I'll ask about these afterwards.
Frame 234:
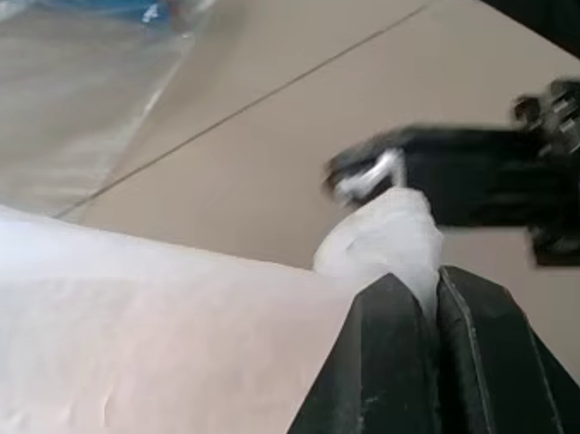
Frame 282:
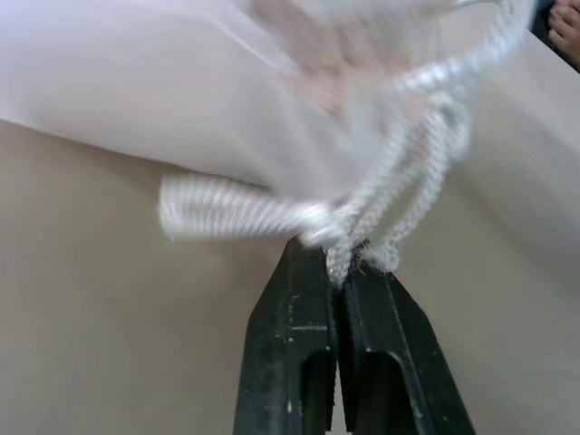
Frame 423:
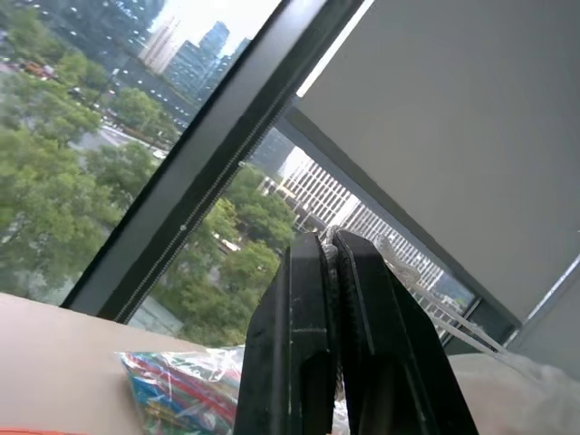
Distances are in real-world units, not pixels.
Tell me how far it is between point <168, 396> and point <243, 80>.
61 cm

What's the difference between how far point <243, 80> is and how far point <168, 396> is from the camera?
39 cm

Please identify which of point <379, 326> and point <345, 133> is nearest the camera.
point <379, 326>

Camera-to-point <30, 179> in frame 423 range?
75 cm

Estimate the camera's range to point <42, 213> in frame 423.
77 cm

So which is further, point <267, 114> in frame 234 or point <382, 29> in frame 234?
point <382, 29> in frame 234

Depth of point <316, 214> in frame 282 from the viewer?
8 cm

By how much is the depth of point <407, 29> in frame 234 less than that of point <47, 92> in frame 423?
20 cm

